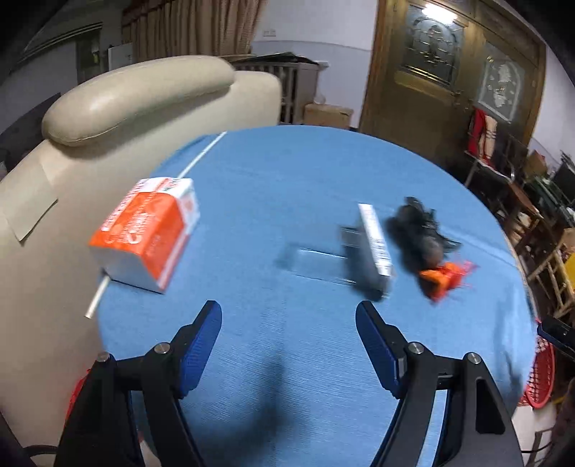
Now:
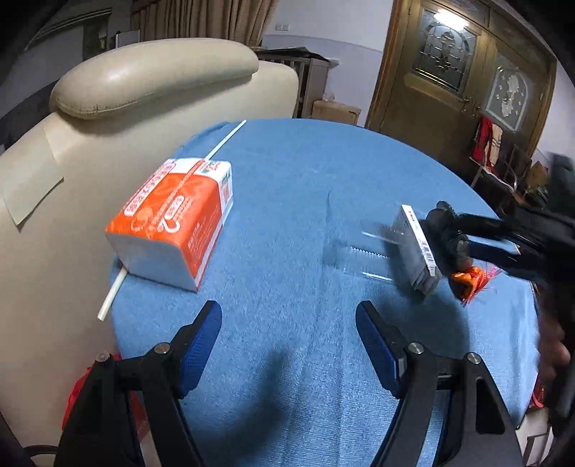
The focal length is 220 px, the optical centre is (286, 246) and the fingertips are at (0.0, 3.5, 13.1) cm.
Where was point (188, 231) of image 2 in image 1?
[147, 242]
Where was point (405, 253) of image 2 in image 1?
[364, 252]
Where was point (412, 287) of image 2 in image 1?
[369, 286]
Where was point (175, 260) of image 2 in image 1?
[139, 267]
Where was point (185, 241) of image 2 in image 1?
[145, 250]
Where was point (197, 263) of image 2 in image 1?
[159, 268]
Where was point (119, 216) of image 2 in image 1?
[98, 231]
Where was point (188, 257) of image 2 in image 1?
[149, 264]
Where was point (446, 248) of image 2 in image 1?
[414, 245]
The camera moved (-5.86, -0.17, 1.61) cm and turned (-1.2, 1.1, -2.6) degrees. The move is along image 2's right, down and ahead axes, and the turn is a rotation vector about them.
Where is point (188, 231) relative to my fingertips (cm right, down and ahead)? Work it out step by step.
In image 1: (147, 242)
Lens distortion: too large to triangulate
Depth: about 16.2 cm
Right of the camera: about -7.7 cm
Down from the camera: about -1.2 cm
From the fingertips = (right, down, depth) - fingertips = (-7.7, -1.2, 16.2) - (0.0, 3.5, 13.1) = (-7.7, -4.7, 3.1) cm
Between the fingers? no
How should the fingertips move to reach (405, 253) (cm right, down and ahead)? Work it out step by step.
In image 1: (364, 252)
Lens distortion: too large to triangulate
Depth: about 25.4 cm
Right of the camera: about 15.4 cm
Down from the camera: about 0.8 cm
From the fingertips = (right, down, depth) - fingertips = (15.4, 0.8, 25.4) - (0.0, 3.5, 13.1) = (15.4, -2.7, 12.3) cm
Between the fingers? no
